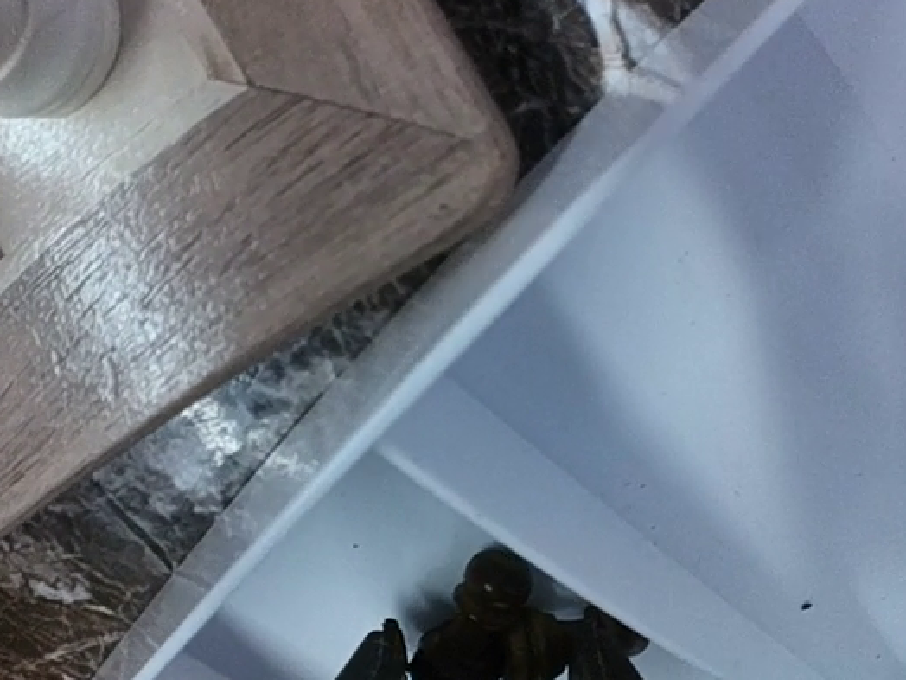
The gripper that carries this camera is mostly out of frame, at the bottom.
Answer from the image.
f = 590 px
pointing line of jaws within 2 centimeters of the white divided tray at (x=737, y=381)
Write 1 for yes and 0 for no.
0
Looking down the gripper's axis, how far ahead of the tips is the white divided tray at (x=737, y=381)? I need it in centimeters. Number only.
1.7
